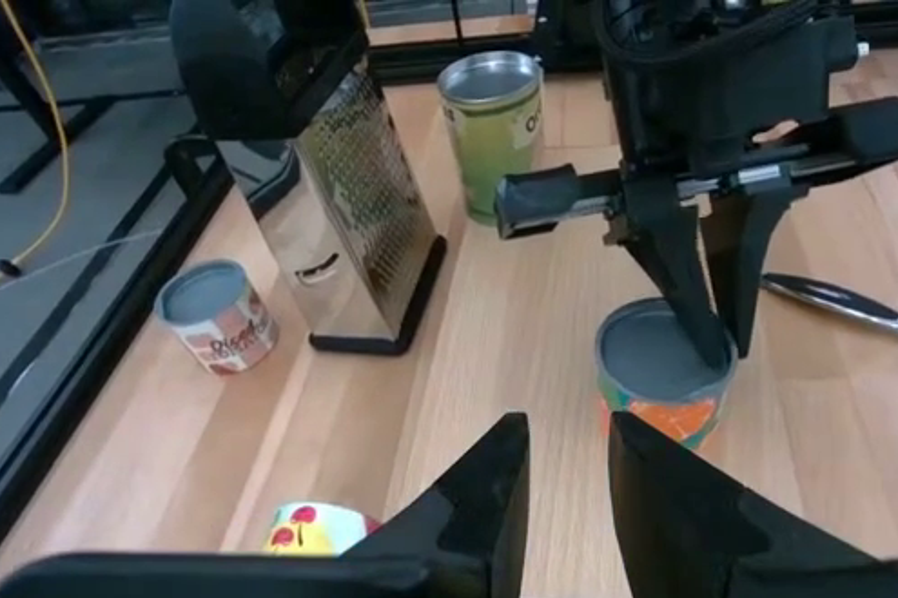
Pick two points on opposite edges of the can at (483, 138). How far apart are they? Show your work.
Real size: about 6.2 cm
Edge pixels: (452, 145), (541, 127)
Size in pixels = sqrt((541 - 452)^2 + (145 - 127)^2) = 91 px
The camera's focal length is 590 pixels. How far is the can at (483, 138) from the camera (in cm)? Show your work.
Distance = focal length * real size / size in pixels = 590 * 6.2 / 91 = 40.2 cm
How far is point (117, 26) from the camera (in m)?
3.39
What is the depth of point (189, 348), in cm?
40.9
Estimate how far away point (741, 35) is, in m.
0.20
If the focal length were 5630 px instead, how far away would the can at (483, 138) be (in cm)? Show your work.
Distance = focal length * real size / size in pixels = 5630 * 6.2 / 91 = 383.6 cm
